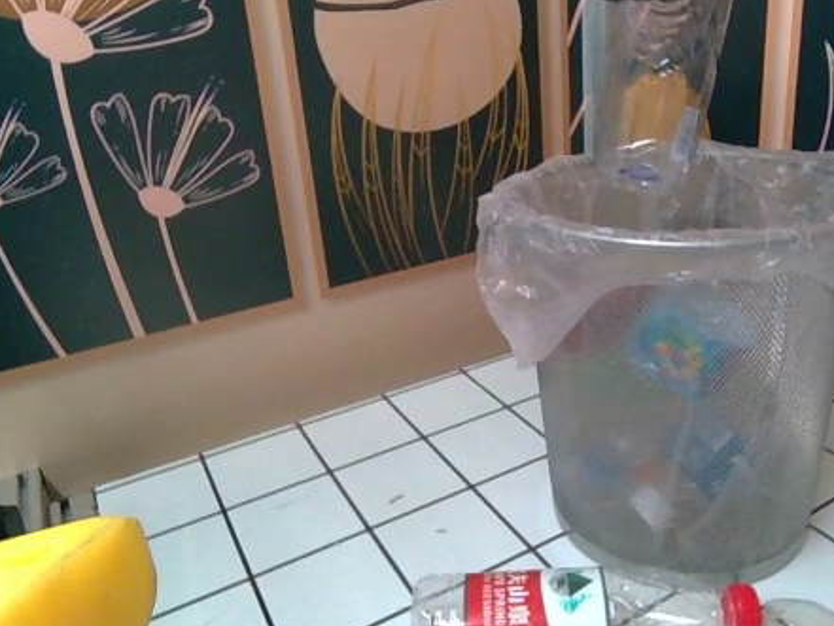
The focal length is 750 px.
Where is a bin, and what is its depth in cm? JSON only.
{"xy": [677, 313], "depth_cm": 45.7}
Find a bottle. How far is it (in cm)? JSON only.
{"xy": [505, 621], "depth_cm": 46.1}
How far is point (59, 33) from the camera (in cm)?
65.7
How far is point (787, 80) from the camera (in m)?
0.764
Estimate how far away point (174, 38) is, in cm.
70.8
